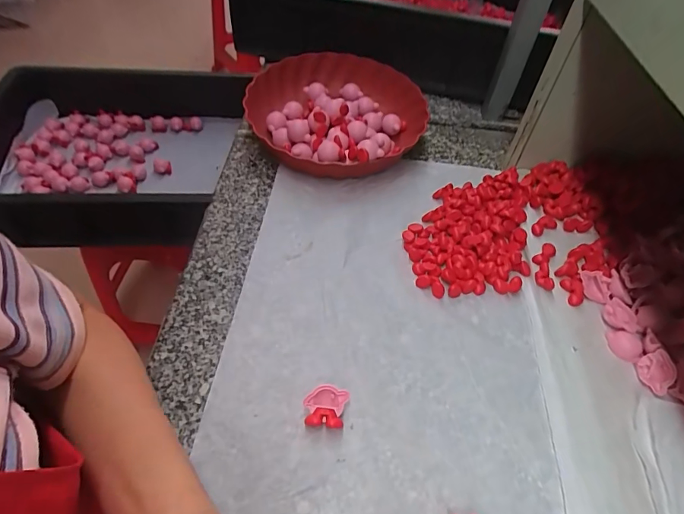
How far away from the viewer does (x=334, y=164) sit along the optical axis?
1.676 ft

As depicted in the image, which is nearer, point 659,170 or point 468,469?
point 468,469

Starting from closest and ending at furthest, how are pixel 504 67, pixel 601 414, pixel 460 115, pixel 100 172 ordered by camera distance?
pixel 601 414
pixel 504 67
pixel 460 115
pixel 100 172

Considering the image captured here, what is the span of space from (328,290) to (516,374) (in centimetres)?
19.7

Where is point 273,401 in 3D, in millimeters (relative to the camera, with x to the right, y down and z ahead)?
(-60, 125, 369)

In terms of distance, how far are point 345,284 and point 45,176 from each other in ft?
2.382

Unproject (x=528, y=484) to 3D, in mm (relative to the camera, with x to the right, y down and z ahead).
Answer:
(151, 184, 342)

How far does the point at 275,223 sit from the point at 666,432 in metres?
0.419

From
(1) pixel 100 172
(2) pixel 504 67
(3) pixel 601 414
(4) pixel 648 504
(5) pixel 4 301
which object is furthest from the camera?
(1) pixel 100 172

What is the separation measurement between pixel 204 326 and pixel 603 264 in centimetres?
42.7

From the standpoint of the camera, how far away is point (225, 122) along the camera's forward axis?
3.352 feet

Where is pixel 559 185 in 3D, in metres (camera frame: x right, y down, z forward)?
(0.262, -0.086, 0.510)

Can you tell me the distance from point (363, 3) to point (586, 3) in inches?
12.01

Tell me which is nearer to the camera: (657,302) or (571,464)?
(571,464)

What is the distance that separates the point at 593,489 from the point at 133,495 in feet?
1.098

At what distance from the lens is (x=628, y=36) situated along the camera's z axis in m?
0.449

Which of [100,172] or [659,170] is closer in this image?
[659,170]

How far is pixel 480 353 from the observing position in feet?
1.348

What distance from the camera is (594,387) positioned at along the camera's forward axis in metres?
0.381

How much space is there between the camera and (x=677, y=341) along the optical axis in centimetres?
40.1

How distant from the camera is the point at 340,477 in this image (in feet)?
1.097

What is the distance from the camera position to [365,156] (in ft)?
1.684

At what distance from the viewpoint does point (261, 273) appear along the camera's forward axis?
450mm
